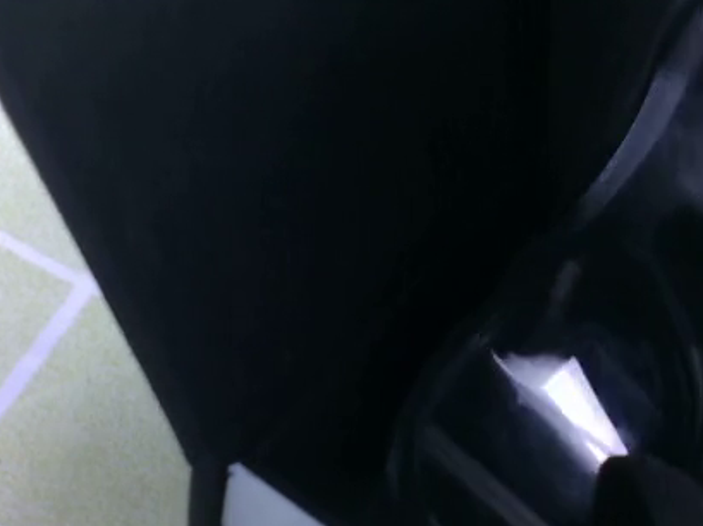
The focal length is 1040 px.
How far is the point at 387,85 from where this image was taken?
0.130 m

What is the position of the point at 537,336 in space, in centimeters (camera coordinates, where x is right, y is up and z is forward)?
(2.9, -1.2, 16.8)

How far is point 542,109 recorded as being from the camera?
0.165m

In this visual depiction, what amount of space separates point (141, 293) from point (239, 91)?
2.3 centimetres

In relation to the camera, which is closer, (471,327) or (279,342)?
(279,342)

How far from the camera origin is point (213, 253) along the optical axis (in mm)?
112

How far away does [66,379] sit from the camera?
0.166m

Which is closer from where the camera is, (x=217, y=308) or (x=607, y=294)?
(x=217, y=308)

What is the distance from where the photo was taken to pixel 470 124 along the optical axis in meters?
0.150

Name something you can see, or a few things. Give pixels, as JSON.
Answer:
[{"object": "glasses", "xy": [531, 439]}]

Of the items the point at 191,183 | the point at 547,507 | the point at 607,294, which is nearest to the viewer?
the point at 191,183

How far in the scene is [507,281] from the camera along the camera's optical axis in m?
0.173

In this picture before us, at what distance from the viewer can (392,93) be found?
0.132 m

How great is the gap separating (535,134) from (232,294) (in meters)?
0.069

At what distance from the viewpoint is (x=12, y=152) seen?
0.199 meters

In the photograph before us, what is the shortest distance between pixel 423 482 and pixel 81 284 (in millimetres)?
71

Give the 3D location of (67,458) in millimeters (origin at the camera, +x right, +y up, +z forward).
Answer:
(-43, -30, 156)

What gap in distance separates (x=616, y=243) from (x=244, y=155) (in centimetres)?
8.9
